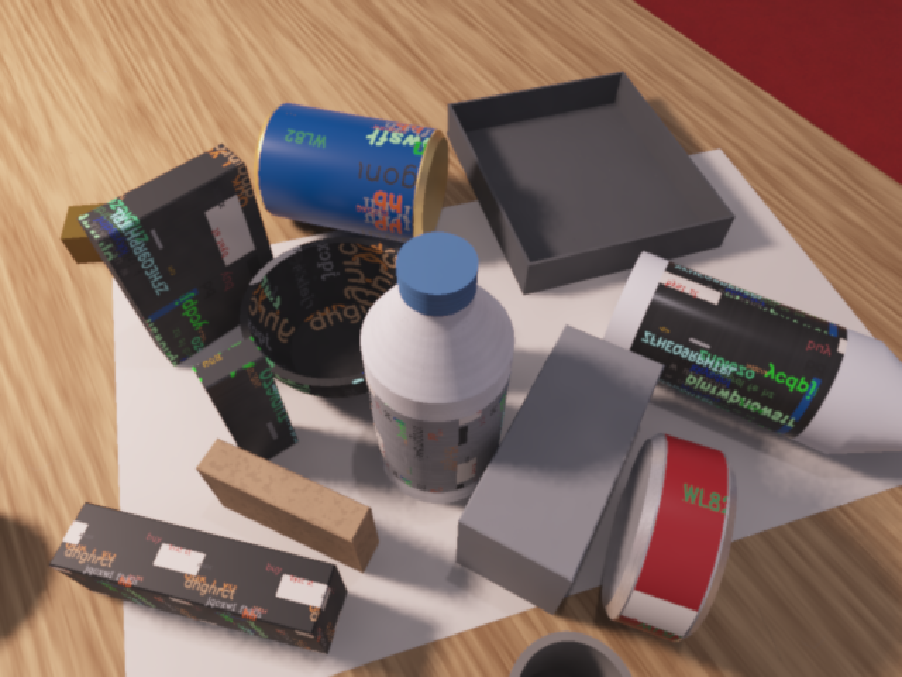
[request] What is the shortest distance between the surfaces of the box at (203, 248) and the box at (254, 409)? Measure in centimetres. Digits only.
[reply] 7
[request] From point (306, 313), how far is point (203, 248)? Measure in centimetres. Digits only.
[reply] 8
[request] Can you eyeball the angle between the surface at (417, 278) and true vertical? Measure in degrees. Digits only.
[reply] 90
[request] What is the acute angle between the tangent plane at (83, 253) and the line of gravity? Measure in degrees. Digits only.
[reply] 0
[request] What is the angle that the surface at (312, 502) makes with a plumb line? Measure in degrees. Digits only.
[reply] 90
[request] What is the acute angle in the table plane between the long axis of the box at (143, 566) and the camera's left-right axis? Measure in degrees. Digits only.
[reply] 13
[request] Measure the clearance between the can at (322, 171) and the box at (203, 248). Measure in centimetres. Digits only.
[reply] 3
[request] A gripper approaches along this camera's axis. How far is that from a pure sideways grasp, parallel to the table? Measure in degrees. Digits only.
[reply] 55
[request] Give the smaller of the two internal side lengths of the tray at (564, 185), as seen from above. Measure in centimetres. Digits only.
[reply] 14
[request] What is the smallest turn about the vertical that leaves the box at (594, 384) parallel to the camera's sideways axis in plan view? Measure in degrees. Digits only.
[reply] 62
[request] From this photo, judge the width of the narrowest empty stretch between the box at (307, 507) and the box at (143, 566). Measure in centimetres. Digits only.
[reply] 1
